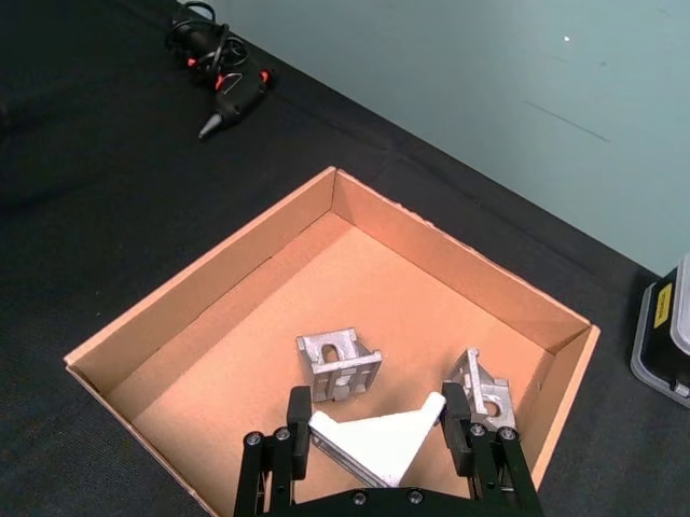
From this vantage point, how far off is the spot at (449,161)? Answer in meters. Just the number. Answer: 0.390
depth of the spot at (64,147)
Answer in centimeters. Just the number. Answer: 33.3
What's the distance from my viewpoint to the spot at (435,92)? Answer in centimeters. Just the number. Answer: 67.4
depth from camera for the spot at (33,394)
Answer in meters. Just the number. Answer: 0.217
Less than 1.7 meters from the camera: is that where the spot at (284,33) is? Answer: yep
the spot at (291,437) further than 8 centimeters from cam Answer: yep
